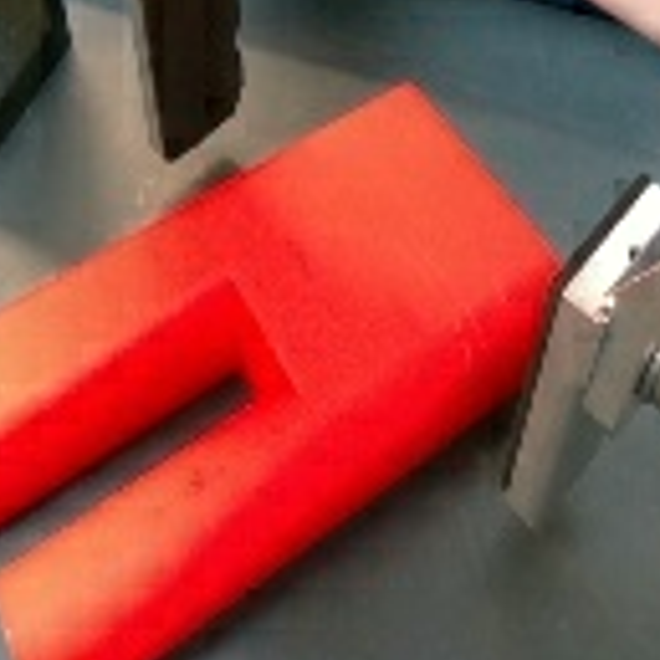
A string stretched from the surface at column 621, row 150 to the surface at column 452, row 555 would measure 8.9 centimetres.
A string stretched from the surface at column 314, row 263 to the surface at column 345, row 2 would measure 9.0 centimetres.
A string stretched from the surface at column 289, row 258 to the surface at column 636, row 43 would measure 11.4 centimetres.
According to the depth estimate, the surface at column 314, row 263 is 13.9 centimetres from the camera.
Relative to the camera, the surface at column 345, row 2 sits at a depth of 21.0 centimetres.
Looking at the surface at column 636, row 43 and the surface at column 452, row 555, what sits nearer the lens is the surface at column 452, row 555.
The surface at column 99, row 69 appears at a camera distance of 19.5 centimetres.
